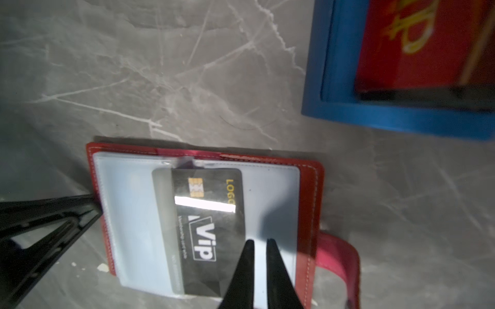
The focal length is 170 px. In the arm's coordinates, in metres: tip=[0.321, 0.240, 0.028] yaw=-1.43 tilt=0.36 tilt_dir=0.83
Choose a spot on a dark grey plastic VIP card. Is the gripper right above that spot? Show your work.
Dark grey plastic VIP card: at (208, 198)
Where the gripper would land: (259, 234)
Offset right in the picture ≈ -0.030 m
Offset up in the picture ≈ 0.020 m
Picture right, in the arm's axes = (cos(yaw), sin(yaw)) = (cos(-1.43), sin(-1.43)) = (0.140, -0.990)
Picture up, in the arm's axes = (-sin(yaw), cos(yaw)) = (0.990, 0.140)
Move = offset right × picture right + offset up × picture up = -0.030 × (0.140, -0.990) + 0.020 × (0.990, 0.140) = (0.016, 0.033) m
Target = tip + move = (0.321, 0.240) + (0.016, 0.033) = (0.337, 0.273) m
Length of the move = √(0.016² + 0.033²) = 0.037 m
Lined up (within 0.02 m)? 0.037 ≥ 0.02, so no
